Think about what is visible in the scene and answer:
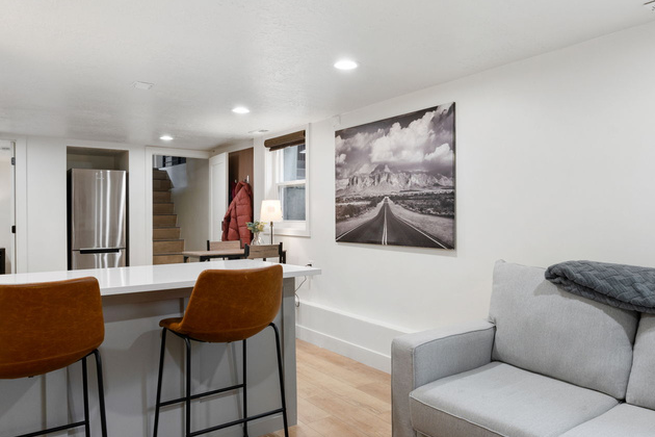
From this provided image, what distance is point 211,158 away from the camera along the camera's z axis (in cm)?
725

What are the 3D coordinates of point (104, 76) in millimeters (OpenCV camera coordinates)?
(-1561, -1003, 3594)

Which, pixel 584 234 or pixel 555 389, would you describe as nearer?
pixel 555 389

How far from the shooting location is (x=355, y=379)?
12.7ft

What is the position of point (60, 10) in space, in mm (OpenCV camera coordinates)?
(-1273, -999, 2467)

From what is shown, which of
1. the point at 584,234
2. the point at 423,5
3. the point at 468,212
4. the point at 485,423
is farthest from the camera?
the point at 468,212

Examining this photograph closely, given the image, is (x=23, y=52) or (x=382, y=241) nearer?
(x=23, y=52)

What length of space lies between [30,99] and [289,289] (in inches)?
117

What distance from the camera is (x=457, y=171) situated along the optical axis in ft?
11.6

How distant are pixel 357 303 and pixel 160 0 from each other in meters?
3.05

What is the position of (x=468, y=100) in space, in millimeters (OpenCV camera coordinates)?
(1022, -850, 3447)

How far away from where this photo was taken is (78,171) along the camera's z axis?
6.55 meters

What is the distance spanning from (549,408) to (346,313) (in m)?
2.85

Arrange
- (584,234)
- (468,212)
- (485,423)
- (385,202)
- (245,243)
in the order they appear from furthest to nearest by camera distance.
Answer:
(245,243) → (385,202) → (468,212) → (584,234) → (485,423)

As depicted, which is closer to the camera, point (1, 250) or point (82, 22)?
point (82, 22)

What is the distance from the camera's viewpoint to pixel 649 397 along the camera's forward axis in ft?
6.27

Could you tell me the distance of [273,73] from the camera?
3449mm

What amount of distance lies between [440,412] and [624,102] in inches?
75.5

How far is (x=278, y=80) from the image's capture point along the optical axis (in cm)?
363

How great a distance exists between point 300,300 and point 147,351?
293 centimetres

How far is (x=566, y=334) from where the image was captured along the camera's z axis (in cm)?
223

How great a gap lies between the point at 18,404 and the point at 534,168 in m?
2.98

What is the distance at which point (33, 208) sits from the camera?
6.19 metres
